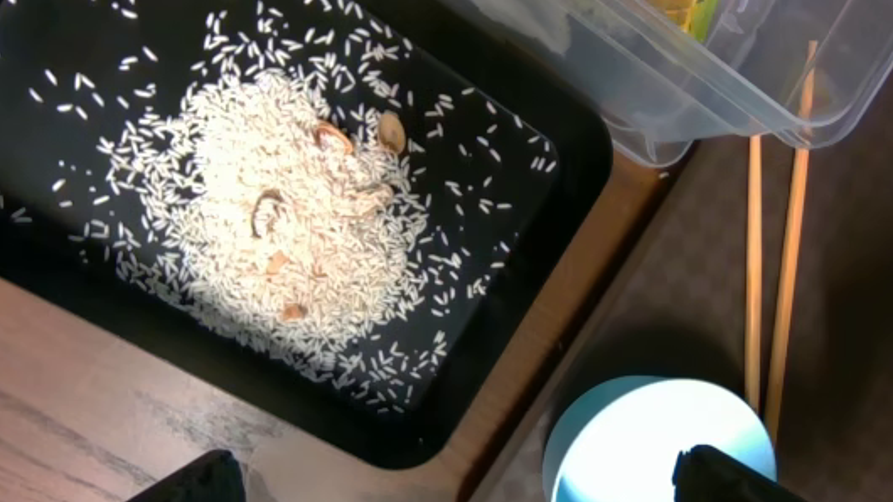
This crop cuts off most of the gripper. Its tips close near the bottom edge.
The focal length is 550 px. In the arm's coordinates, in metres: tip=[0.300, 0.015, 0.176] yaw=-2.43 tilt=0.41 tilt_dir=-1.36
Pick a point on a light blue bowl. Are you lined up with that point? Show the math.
Light blue bowl: pixel (641, 418)
Going straight down, the gripper lands at: (378, 314)
Gap right in the image ≈ 0.140 m
Gap up in the image ≈ -0.058 m
Image right, in the arm's axes = (cos(yaw), sin(yaw)) = (cos(-2.43), sin(-2.43)) = (-0.757, -0.653)
Image up, in the arm's axes = (-sin(yaw), cos(yaw)) = (0.653, -0.757)
Move = gap right × image right + gap up × image up = 0.140 × (-0.757, -0.653) + (-0.058) × (0.653, -0.757) = (-0.144, -0.048) m
Goal = tip + move = (0.300, 0.015) + (-0.144, -0.048) = (0.156, -0.033) m
Distance to move = √((-0.144)² + (-0.048)²) = 0.152 m
Lined up (within 0.02 m)? 0.152 ≥ 0.02, so no
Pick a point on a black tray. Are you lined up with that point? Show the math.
Black tray: pixel (22, 255)
Going straight down, the gripper lands at: (378, 314)
Gap right in the image ≈ -0.155 m
Gap up in the image ≈ 0.029 m
Image right, in the arm's axes = (cos(yaw), sin(yaw)) = (cos(-2.43), sin(-2.43)) = (-0.757, -0.653)
Image up, in the arm's axes = (-sin(yaw), cos(yaw)) = (0.653, -0.757)
Move = gap right × image right + gap up × image up = -0.155 × (-0.757, -0.653) + 0.029 × (0.653, -0.757) = (0.136, 0.079) m
Goal = tip + move = (0.300, 0.015) + (0.136, 0.079) = (0.436, 0.094) m
Distance to move = √(0.136² + 0.079²) = 0.157 m
Lined up (within 0.02 m)? 0.157 ≥ 0.02, so no
